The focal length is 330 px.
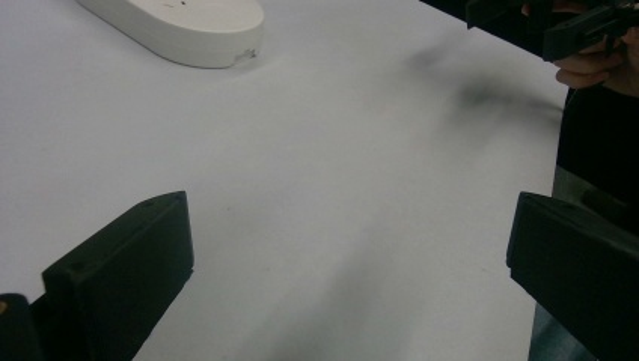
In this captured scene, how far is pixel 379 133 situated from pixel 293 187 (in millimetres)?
96

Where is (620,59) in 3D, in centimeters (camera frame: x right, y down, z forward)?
(25.9, -10.5, 28.0)

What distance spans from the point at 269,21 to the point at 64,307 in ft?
1.11

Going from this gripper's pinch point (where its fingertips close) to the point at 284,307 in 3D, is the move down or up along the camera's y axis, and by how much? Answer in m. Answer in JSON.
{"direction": "down", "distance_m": 0.051}

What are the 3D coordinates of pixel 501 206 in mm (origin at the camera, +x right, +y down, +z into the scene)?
(133, 19, 239)

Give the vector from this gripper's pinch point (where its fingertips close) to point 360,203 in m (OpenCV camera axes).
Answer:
(0.016, 0.007, 0.092)

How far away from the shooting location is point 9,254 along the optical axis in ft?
0.45

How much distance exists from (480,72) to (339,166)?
272 mm

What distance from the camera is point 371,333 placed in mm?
154

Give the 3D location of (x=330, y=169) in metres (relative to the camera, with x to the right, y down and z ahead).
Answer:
(0.007, -0.008, 0.219)

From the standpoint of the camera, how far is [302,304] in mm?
154

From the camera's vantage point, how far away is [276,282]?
15.8 centimetres

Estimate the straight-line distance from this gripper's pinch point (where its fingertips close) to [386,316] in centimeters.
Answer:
8.0

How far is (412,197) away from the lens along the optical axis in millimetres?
221

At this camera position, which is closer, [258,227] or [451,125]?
[258,227]

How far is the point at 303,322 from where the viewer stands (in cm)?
14.9

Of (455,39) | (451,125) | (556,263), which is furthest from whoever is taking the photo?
(455,39)

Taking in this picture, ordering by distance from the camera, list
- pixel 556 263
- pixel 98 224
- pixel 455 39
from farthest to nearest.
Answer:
1. pixel 455 39
2. pixel 98 224
3. pixel 556 263

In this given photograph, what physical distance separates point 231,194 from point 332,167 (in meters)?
0.07

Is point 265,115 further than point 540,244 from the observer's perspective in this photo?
Yes

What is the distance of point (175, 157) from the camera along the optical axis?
19.1 centimetres

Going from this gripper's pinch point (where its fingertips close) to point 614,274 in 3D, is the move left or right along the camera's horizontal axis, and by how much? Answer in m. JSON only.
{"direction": "right", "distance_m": 0.044}

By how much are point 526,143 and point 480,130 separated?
0.162 ft

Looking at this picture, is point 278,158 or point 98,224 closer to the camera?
point 98,224

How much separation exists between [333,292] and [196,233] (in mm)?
75

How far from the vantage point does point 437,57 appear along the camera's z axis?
1.268 feet

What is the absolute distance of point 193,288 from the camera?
14.6 centimetres
